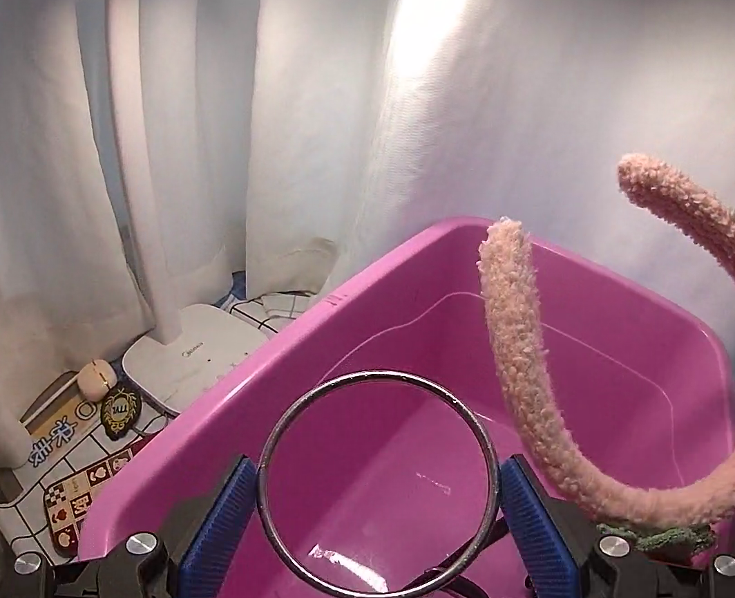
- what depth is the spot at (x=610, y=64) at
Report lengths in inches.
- 9.9 in
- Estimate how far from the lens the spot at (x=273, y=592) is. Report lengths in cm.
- 24.9 cm
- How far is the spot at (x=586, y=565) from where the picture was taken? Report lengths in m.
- 0.062 m
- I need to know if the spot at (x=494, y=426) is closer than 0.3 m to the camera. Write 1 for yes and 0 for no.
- 0
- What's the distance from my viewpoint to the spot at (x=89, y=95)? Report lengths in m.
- 0.266 m
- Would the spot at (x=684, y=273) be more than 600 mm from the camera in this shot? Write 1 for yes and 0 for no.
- 0
